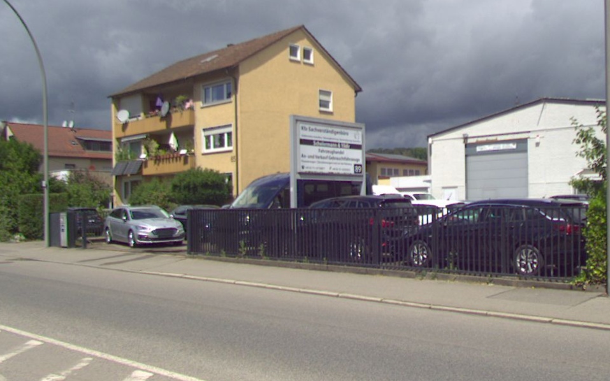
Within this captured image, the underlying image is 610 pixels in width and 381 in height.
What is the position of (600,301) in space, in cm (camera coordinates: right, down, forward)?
(453, 164, 927)

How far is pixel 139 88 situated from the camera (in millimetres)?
45141

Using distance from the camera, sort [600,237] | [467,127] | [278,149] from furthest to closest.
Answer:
[278,149]
[467,127]
[600,237]

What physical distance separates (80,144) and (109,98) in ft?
91.1

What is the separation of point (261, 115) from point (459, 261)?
1046 inches

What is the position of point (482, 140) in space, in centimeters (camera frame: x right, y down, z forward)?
(1003, -276, 3498)

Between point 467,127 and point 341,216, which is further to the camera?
point 467,127

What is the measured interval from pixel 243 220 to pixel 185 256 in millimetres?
3731

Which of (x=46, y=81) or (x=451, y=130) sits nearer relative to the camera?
(x=46, y=81)

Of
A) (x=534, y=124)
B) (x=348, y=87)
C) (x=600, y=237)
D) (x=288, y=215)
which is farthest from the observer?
(x=348, y=87)

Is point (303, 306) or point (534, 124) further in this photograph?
point (534, 124)

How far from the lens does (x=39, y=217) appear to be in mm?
29765

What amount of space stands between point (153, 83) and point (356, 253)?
1296 inches

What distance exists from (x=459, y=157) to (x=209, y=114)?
15.1 meters

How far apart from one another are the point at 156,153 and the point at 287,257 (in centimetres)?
2856

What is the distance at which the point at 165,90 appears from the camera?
1692 inches

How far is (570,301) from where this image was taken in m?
9.39

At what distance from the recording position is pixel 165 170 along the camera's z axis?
1655 inches

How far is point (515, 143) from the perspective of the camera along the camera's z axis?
3356 cm

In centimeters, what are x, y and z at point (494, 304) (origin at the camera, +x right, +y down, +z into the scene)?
(293, 170, 948)

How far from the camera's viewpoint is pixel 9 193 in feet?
96.6

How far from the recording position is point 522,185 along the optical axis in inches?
1311

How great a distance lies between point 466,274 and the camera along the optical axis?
12.3 meters
